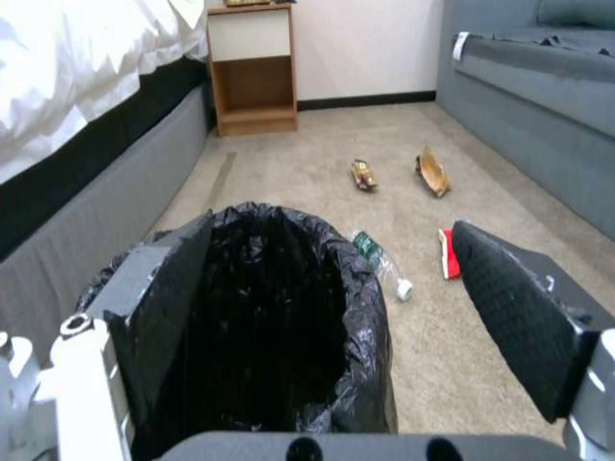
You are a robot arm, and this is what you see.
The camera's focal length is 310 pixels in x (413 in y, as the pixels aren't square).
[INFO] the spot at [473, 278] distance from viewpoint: 12.1 cm
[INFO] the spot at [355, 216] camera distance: 92.5 cm
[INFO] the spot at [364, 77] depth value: 179.4 cm
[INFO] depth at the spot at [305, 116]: 175.4 cm
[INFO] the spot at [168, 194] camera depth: 104.3 cm
